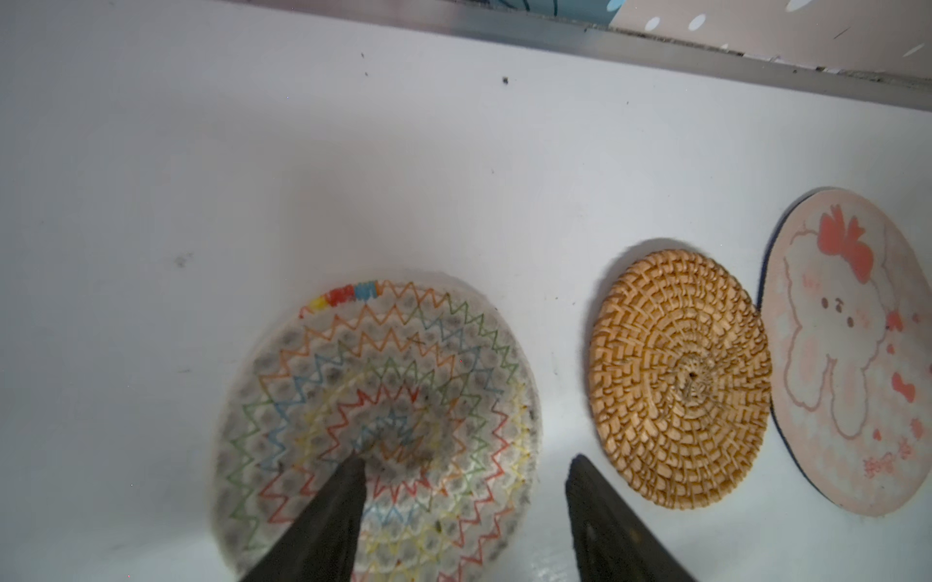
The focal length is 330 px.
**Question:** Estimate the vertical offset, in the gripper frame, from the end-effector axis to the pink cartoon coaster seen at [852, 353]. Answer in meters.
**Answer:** You'd move 0.033 meters down.

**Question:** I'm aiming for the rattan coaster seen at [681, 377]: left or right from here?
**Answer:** Right.

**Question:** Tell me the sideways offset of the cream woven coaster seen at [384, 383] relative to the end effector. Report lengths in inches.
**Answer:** It comes to 1.0 inches left.

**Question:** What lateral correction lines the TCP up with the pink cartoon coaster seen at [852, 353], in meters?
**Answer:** That's 0.230 meters right.

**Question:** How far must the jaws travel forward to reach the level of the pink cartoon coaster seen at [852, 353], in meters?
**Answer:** About 0.091 meters, forward only.

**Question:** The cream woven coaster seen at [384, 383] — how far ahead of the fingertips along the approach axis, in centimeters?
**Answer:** About 2.2 centimeters along the axis.

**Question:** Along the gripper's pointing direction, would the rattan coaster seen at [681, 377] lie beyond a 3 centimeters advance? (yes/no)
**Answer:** yes

